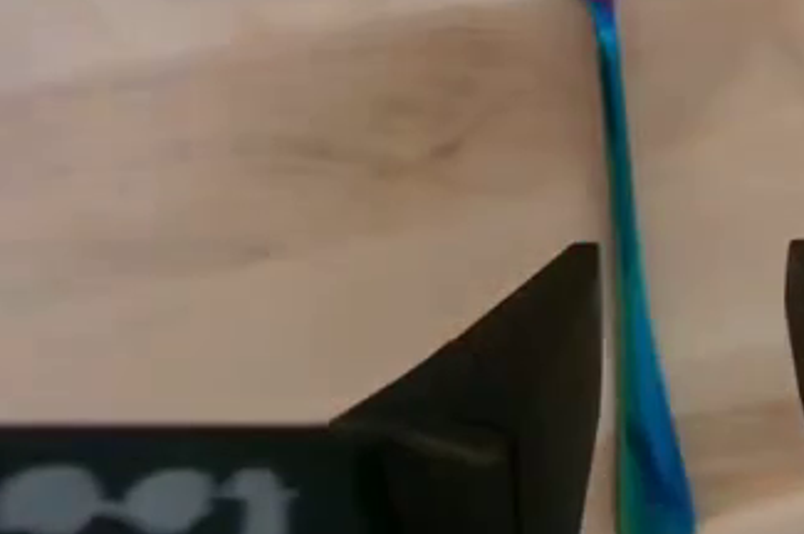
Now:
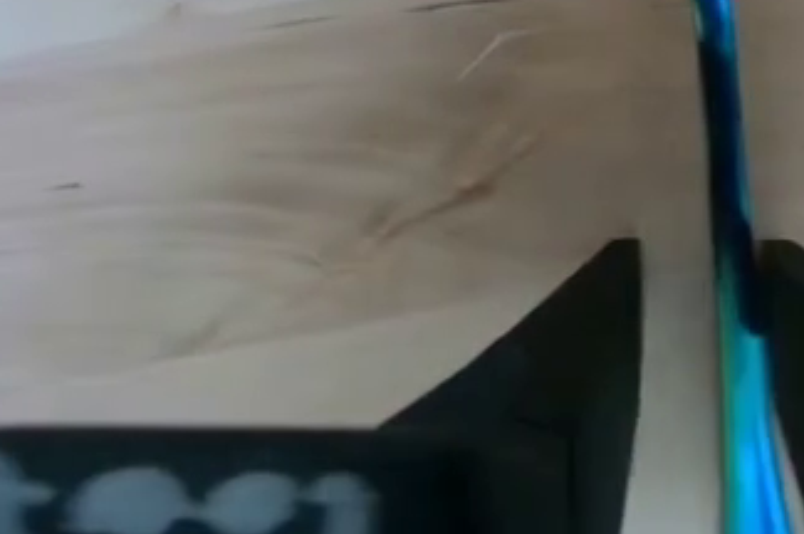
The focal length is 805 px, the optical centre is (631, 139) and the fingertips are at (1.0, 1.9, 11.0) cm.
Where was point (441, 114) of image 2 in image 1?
[422, 100]
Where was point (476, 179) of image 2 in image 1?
[446, 141]
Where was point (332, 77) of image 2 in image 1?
[357, 76]
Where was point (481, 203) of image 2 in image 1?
[451, 157]
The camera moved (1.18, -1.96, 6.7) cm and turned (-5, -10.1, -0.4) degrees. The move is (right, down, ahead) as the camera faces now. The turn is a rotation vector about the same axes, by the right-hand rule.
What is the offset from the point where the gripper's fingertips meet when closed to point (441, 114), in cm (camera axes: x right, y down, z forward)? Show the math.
In image 1: (422, 100)
Lens distortion: small
Corrected for the turn = (422, 100) rotated by (5, 10.1, 0.4) degrees = (568, 30)
Disparity in x = 568 − 441 = 127 px
Pixels from centre = 568 − 631 = -63 px
Depth = (focal length × move right − pixels from centre × move ahead) / disparity = (805 × 1.18 − (-63) × 6.7) / 127 = (949.9 − (-422.1)) / 127 = 1372 / 127 = 10.8 cm
Right of the camera = (x − centre x) × depth / focal length = (441 − 631) × 10.8 / 805 = -2.5 cm
Down from the camera = (y − centre y) × depth / focal length = (114 − 139) × 10.8 / 805 = -0.3 cm
From the fingertips = (right, down, depth) − fingertips = (-2.5, -0.3, 10.8) − (1.0, 1.9, 11.0) = (-3.5, -2.2, -0.2) cm
Is that point where the fingertips would close? no
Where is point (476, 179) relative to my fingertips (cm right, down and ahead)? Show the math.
In image 1: (446, 141)
Lens distortion: small
Corrected for the turn = (446, 141) rotated by (5, 10.1, 0.4) degrees = (591, 70)
Disparity in x = 591 − 476 = 115 px
Pixels from centre = 591 − 631 = -40 px
Depth = (focal length × move right − pixels from centre × move ahead) / disparity = (805 × 1.18 − (-40) × 6.7) / 115 = (949.9 − (-268)) / 115 = 1217.9 / 115 = 10.6 cm
Right of the camera = (x − centre x) × depth / focal length = (476 − 631) × 10.6 / 805 = -2.0 cm
Down from the camera = (y − centre y) × depth / focal length = (179 − 139) × 10.6 / 805 = 0.5 cm
From the fingertips = (right, down, depth) − fingertips = (-2.0, 0.5, 10.6) − (1.0, 1.9, 11.0) = (-3.0, -1.4, -0.4) cm
Is that point where the fingertips would close? maybe
